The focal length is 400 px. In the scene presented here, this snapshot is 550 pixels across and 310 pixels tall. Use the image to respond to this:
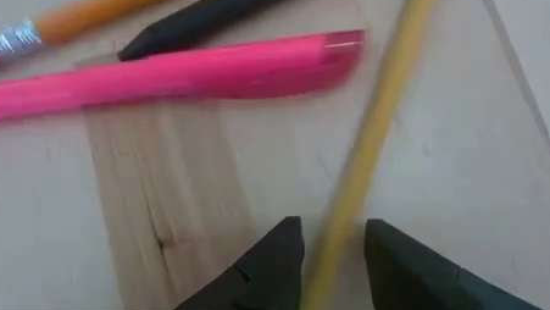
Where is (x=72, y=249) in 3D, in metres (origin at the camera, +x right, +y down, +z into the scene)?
(-0.052, 0.025, 0.104)

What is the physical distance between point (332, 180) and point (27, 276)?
0.083 m

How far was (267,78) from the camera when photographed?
108mm

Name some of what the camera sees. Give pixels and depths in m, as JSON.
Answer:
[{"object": "thin yellow pencil", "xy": [375, 144], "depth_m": 0.110}, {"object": "fat pink highlighter", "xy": [138, 79], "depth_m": 0.107}]

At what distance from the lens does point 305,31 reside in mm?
118

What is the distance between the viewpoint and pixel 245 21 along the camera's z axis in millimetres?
118

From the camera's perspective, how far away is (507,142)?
4.38 inches

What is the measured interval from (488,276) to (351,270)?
38mm

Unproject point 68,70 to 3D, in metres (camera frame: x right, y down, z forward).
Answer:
(-0.058, -0.024, 0.115)

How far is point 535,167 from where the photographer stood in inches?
4.33

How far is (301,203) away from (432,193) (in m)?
0.037

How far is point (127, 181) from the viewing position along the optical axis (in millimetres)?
108

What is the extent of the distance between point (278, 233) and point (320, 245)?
1.8cm

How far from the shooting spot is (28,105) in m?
0.108

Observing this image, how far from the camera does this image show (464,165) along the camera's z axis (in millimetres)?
110
